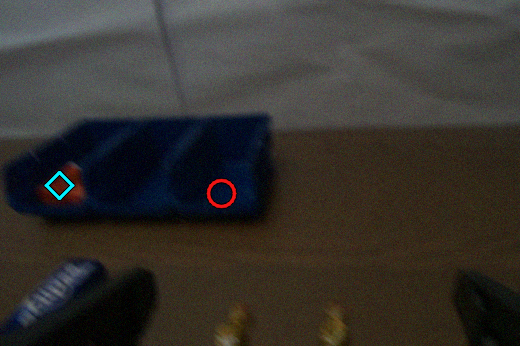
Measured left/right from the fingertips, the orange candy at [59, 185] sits 0.318 metres to the left.
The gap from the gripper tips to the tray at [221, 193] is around 0.358 metres.
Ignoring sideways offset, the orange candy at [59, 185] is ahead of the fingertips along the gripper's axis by 0.267 metres.
